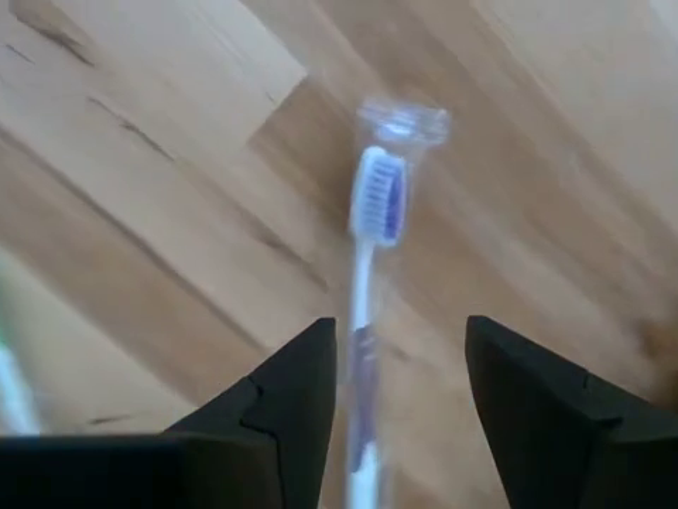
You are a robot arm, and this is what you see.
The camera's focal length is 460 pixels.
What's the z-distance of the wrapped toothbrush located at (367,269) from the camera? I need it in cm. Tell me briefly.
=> Close to 17.6 centimeters.
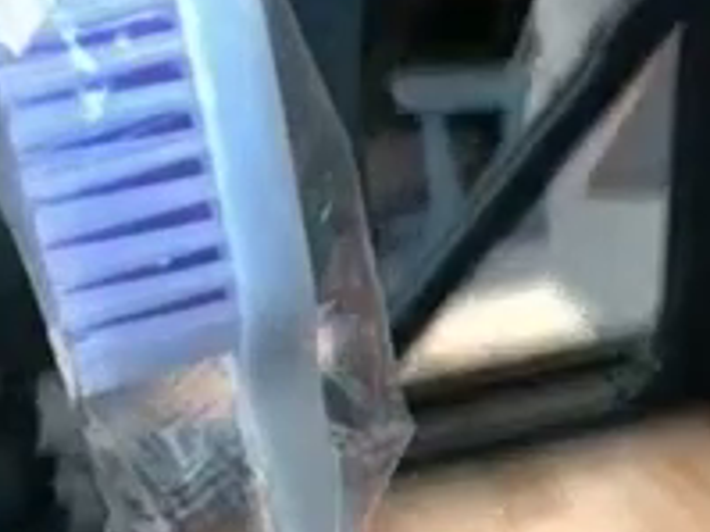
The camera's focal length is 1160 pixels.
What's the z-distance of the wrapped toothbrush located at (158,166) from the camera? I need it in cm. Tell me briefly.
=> Close to 7.8 centimeters.
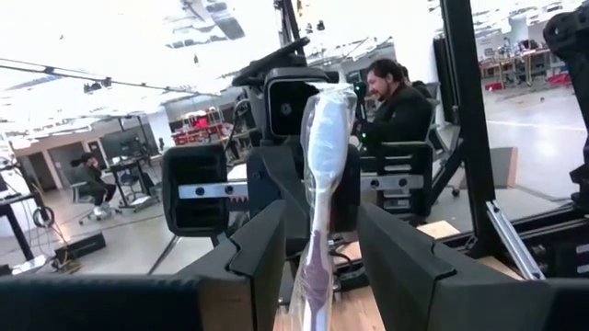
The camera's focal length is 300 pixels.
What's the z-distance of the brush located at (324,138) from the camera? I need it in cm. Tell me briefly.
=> Close to 11.2 centimeters.
